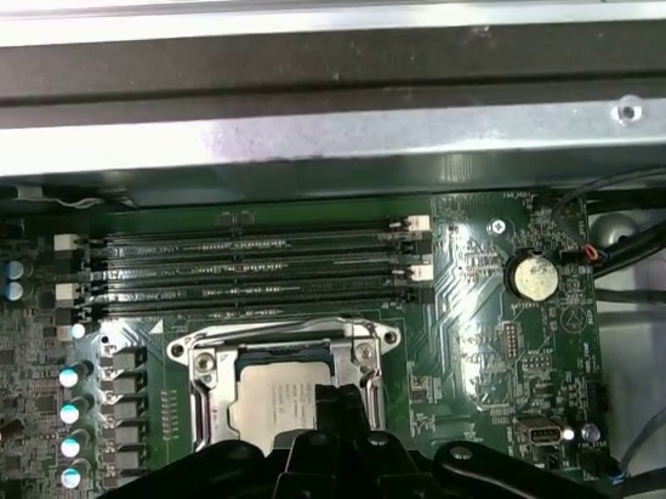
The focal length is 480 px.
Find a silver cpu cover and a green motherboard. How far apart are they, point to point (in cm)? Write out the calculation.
Silver cpu cover: pixel (256, 372), depth ~ 20.4 cm
Green motherboard: pixel (485, 289), depth ~ 21.7 cm
Difference in the image plane ~ 10.8 cm
Depth difference = 21.7 - 20.4 = 1.3 cm
Straight-line distance = sqrt(difference in the image plane**2 + depth difference**2) = sqrt(10.8**2 + 1.3**2) = 10.9 cm
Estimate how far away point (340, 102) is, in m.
0.069
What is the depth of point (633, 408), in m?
0.229
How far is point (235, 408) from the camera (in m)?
0.204
